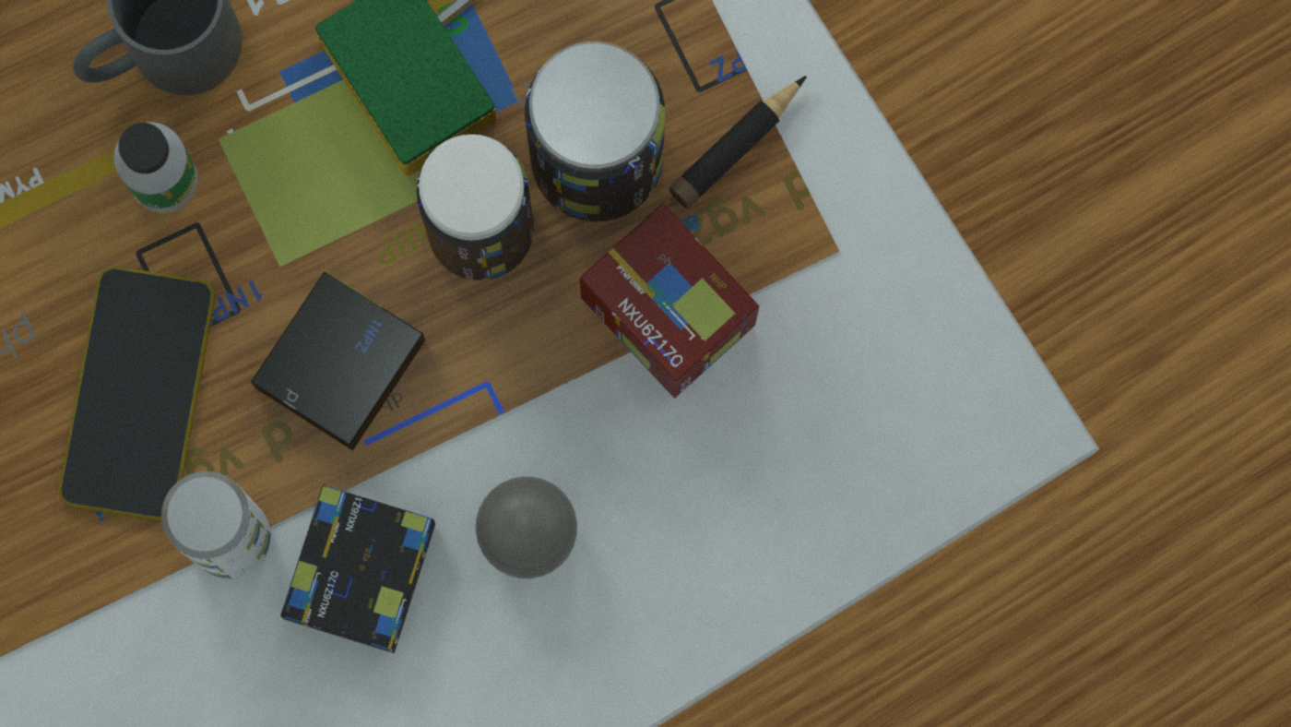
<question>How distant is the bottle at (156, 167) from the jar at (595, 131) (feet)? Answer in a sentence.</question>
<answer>distance from the jar at (595, 131) to the bottle at (156, 167) is roughly 0.9 ft</answer>
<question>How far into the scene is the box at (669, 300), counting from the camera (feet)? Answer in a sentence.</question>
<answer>The picture puts the box at (669, 300) at a depth of 7.0 ft.</answer>
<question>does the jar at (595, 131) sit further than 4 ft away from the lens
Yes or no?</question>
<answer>Yes.</answer>
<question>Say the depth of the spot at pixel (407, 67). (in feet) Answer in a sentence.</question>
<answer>The estimated depth of the spot at pixel (407, 67) from the camera is 7.2 ft.</answer>
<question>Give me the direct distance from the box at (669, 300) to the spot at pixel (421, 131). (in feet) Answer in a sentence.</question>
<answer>The 3D distance between the box at (669, 300) and the spot at pixel (421, 131) comes to 0.7 ft.</answer>
